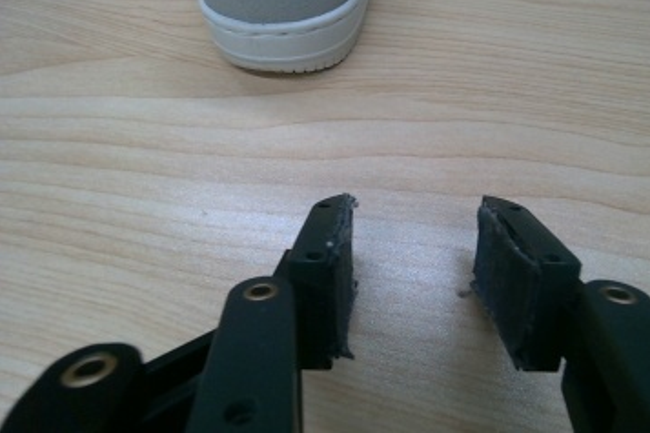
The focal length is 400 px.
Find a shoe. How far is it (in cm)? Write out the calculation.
Location: (277, 33)
Edge pixels: (212, 34), (357, 34)
Span in pixels = 357 - 212 = 145 px
Physical span ~ 5.1 cm
Distance = focal length * physical span / span in pixels = 400 * 5.1 / 145 = 14.1 cm
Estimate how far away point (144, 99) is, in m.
0.14
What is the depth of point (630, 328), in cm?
5.8
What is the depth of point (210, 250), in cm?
11.4
